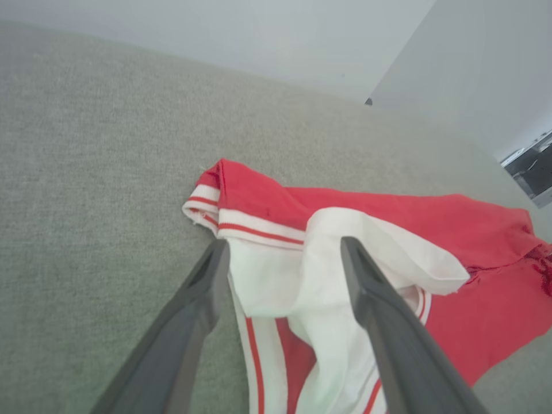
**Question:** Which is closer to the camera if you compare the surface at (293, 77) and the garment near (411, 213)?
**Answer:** garment near (411, 213)

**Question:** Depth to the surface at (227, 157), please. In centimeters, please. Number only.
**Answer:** 21.7

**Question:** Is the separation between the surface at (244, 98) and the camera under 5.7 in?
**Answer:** no

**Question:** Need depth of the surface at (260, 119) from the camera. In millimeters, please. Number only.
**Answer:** 265

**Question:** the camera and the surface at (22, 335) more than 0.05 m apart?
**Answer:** yes

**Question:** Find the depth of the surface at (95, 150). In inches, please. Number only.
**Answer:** 7.2

